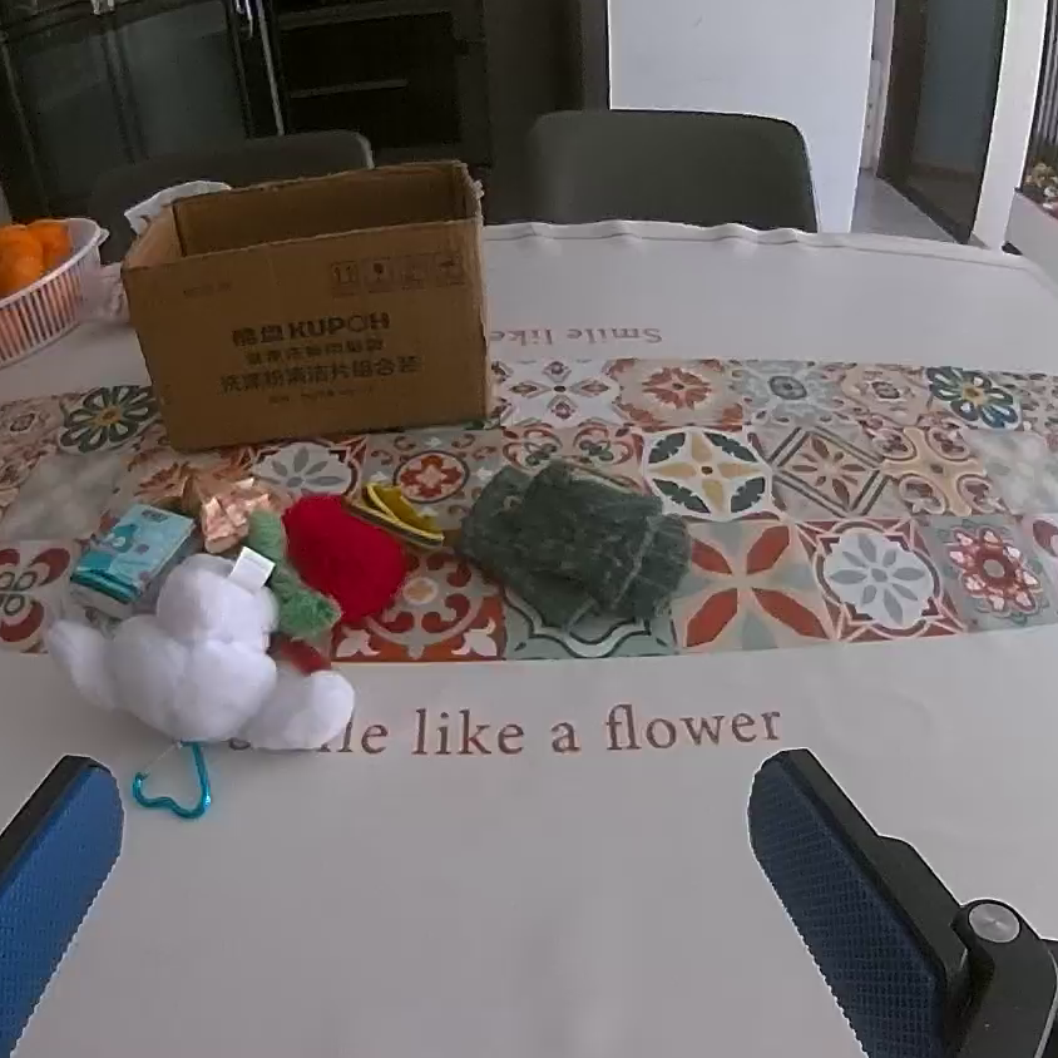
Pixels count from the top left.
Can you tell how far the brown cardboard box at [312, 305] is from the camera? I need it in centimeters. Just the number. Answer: 47.2
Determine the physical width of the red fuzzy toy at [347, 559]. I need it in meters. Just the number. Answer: 0.047
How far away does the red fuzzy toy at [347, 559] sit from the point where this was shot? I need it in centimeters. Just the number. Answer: 40.0
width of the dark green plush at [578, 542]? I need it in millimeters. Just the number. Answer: 84
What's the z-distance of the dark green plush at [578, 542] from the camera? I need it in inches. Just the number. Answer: 16.4
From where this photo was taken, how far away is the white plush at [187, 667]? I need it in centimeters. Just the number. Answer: 34.3
